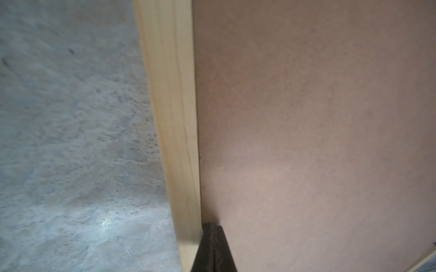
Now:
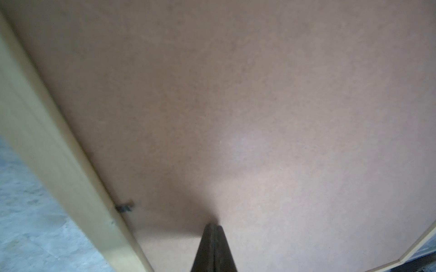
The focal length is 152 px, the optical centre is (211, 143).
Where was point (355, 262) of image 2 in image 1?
out of view
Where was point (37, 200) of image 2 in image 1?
[138, 212]
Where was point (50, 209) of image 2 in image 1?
[143, 218]
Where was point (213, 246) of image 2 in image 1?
on the gripper
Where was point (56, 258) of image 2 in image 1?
[129, 256]
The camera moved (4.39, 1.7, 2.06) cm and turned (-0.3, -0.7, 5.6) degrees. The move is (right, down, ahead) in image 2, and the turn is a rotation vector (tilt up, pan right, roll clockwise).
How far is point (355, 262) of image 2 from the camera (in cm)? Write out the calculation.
Match in image 1: out of view, so can't triangulate
Depth ≈ 17.6 cm
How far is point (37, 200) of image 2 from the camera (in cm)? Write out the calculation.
Match in image 1: (138, 212)
Lens distortion: small, but non-square pixels can throw off triangulation
Depth ≈ 7.2 cm
